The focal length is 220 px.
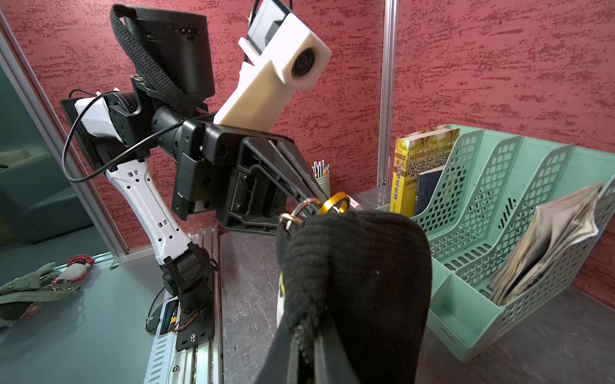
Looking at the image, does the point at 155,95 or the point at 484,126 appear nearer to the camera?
the point at 155,95

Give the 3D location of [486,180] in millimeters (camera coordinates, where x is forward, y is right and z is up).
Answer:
(483, 410, 17)

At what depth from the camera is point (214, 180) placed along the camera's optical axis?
146mm

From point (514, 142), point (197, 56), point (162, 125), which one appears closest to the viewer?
point (197, 56)

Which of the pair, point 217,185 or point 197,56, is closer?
point 217,185

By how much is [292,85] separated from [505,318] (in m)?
0.496

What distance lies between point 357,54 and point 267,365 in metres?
0.862

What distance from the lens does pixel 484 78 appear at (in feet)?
1.749

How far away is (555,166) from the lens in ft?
1.330

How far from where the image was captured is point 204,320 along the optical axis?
46.5 centimetres

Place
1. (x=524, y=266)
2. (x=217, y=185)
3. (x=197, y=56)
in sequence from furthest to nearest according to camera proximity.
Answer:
(x=524, y=266) > (x=197, y=56) > (x=217, y=185)

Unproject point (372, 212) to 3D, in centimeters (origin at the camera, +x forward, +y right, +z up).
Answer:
(9.4, 3.0, -1.0)

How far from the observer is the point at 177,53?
0.562 feet

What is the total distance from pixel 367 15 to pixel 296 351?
89.4cm

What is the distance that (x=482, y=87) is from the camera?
54.1 cm

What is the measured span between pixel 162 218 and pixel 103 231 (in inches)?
15.58

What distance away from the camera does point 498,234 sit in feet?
1.824

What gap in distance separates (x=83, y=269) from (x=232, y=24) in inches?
30.95

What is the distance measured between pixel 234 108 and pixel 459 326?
1.697 ft

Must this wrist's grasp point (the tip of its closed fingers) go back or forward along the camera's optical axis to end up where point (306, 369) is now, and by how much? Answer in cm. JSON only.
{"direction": "back", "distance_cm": 3.3}

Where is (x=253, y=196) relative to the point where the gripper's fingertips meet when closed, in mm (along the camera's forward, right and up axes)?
(57, -36, 45)

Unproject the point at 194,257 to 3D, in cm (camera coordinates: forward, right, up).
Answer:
(45.4, -22.9, -13.7)

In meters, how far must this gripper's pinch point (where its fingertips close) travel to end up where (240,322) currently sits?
0.449

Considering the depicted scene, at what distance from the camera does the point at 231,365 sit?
394 mm

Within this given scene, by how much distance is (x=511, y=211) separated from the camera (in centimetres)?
51.6

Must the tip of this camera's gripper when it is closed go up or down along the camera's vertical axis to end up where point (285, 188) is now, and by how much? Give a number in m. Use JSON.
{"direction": "up", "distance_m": 0.051}

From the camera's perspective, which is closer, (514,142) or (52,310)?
(514,142)
